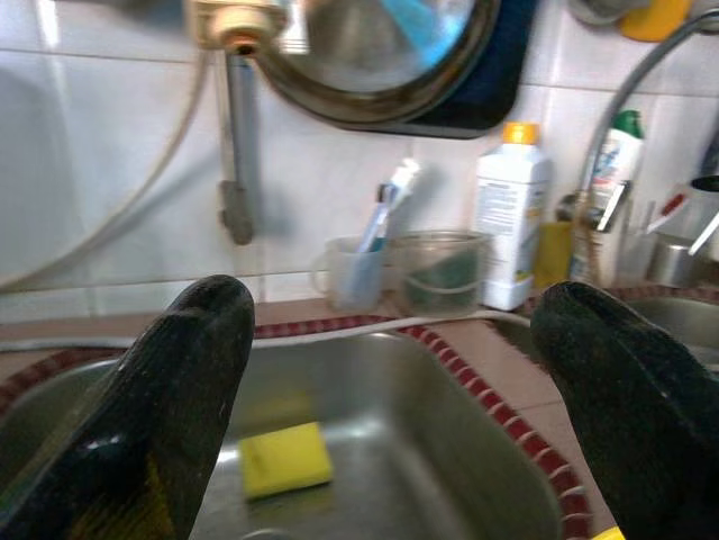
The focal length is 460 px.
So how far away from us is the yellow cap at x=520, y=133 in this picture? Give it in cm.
about 52.6cm
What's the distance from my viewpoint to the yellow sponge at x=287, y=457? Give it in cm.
about 49.6cm
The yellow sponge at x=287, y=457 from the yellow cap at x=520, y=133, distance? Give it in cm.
about 45.5cm
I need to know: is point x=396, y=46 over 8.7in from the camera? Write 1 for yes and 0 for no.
1
